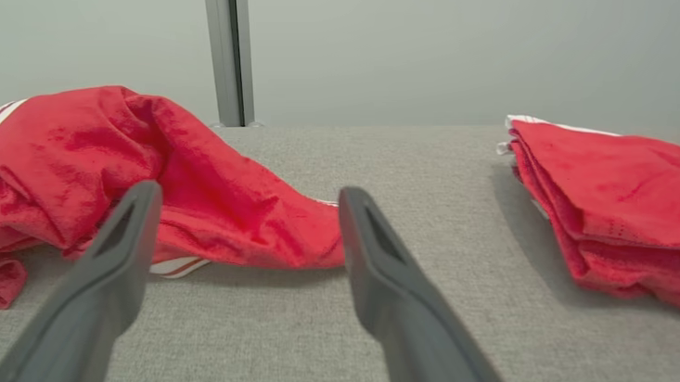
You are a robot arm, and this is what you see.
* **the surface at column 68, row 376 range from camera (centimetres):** 5.9
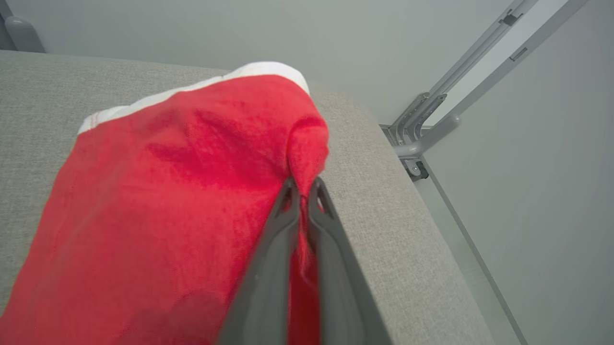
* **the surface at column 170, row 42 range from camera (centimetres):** 46.2
